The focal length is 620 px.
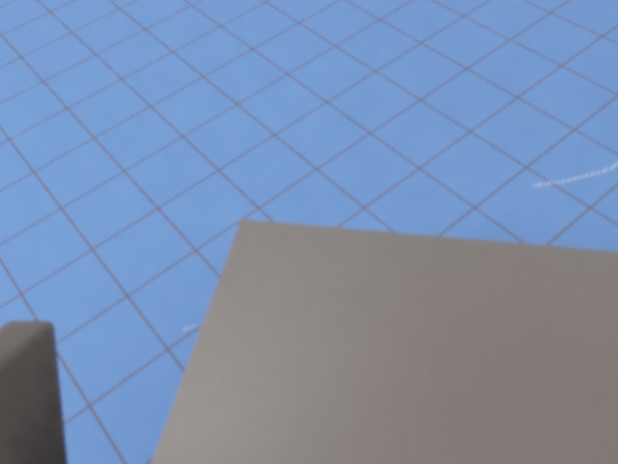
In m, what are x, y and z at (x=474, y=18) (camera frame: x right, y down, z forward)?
(0.054, -0.070, 0.203)

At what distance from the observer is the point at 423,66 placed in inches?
7.54

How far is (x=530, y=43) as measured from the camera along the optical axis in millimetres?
191

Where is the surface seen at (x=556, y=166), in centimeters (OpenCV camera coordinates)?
(6.4, -1.7, 15.9)

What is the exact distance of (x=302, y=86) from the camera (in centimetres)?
19.4

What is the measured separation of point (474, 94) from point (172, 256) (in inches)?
3.82

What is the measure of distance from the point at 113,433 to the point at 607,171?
132 mm

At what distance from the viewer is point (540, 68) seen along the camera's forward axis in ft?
0.603

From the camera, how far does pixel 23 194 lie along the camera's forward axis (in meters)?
0.181

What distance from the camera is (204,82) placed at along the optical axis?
20.1cm

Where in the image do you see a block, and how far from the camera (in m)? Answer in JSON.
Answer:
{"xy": [405, 402], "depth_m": 0.076}

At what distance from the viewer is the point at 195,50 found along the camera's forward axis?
0.213m

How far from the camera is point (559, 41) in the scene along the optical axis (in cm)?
19.0
